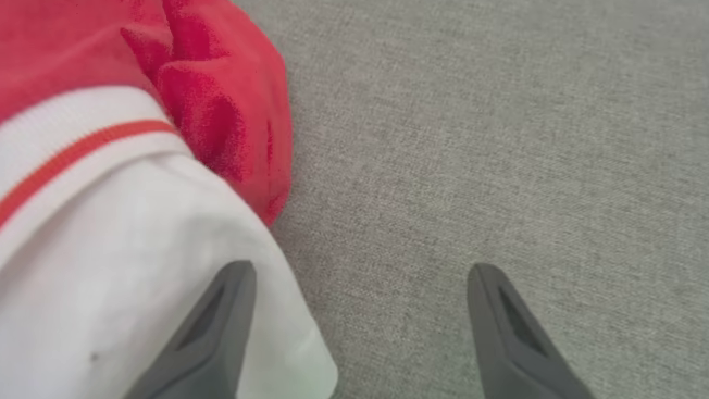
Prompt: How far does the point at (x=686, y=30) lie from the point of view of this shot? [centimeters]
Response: 22.4 centimeters

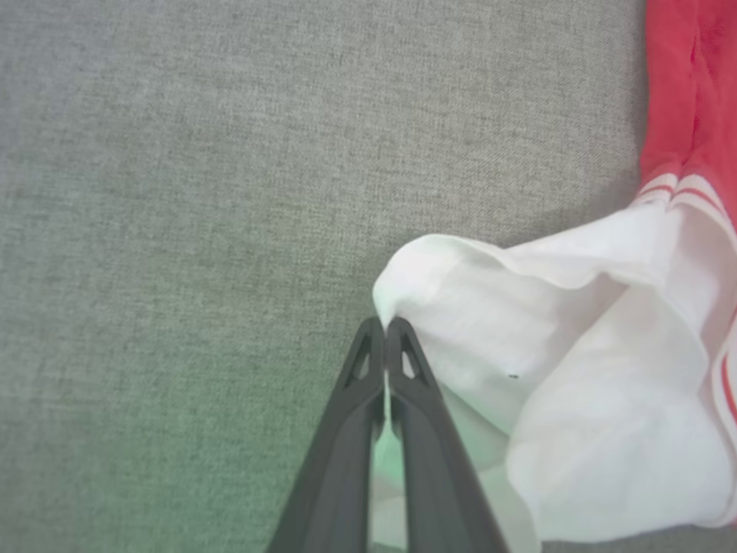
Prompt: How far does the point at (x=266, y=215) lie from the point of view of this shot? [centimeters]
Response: 10.8 centimeters

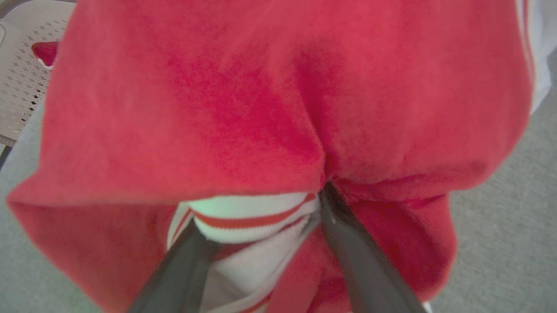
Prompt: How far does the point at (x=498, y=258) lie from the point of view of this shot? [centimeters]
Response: 7.3 centimeters

